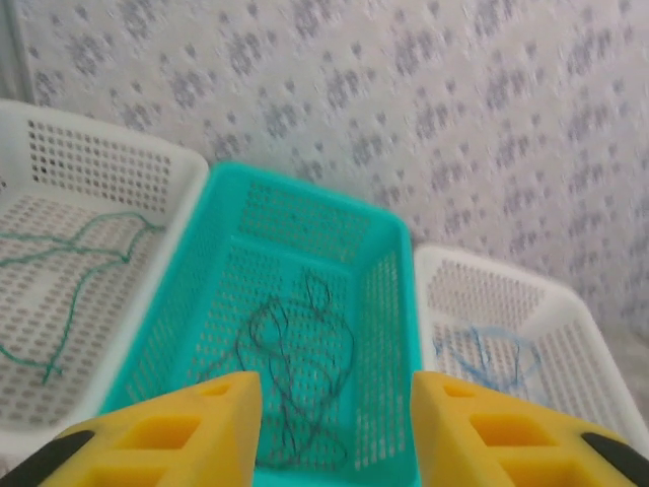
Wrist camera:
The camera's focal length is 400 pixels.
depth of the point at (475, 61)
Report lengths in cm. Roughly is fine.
43
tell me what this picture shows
a yellow two-fingered gripper is over three plastic baskets, each with some thin cable or cord lying inside.
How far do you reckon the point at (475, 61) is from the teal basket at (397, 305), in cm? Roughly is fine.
28
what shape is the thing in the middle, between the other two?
it's roughly rectangular with rounded corners and an open top.
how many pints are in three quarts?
six pints
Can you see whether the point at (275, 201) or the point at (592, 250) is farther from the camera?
point at (592, 250)
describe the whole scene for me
three open plastic baskets sit side by side, a teal one between two white ones, and each holds a loose cord: green on the left, dark in the middle and light blue on the right. behind them is a pale surface with a purplish-grey floral pattern. two yellow gripper fingers reach in from the bottom of the view.
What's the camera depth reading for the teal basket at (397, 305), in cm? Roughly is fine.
45
